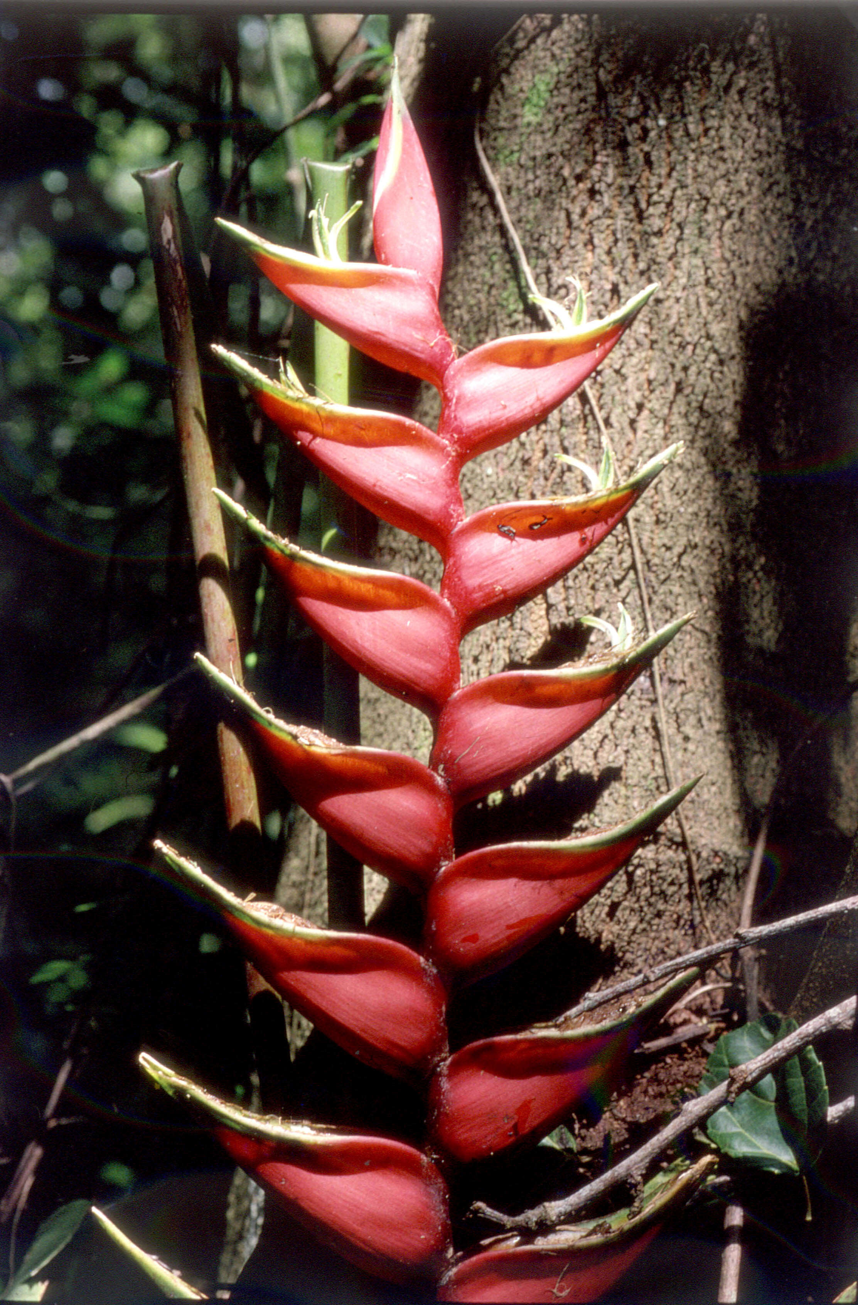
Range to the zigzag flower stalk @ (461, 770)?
approximately 34.8 cm
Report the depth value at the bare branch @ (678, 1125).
approximately 34.8 cm
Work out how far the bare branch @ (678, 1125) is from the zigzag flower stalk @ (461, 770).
approximately 14.8 cm
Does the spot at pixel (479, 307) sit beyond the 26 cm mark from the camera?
yes
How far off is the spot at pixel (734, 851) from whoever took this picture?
approximately 45.2 cm
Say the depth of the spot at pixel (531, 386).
approximately 37.6 cm
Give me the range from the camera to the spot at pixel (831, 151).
approximately 48.9 cm
